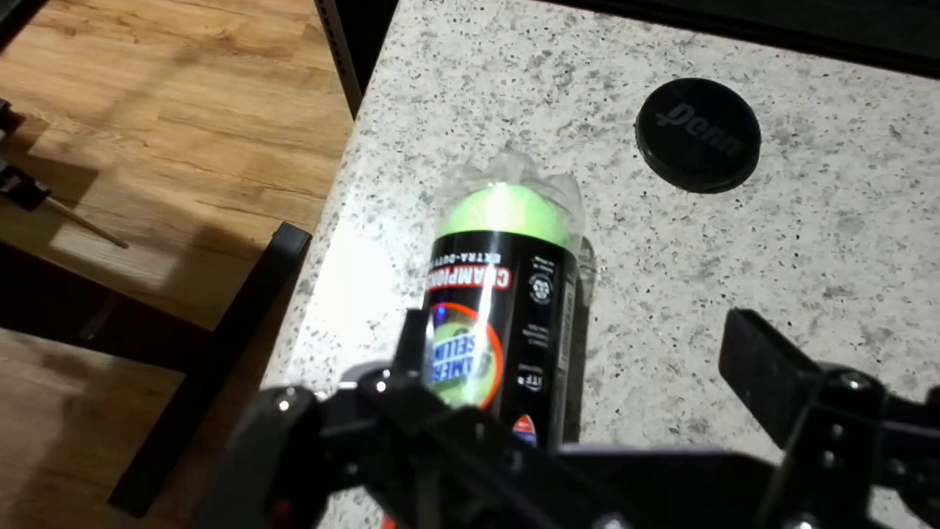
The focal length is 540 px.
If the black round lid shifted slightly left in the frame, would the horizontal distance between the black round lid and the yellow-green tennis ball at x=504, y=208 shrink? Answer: yes
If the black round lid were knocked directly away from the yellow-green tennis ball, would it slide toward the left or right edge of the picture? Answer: right
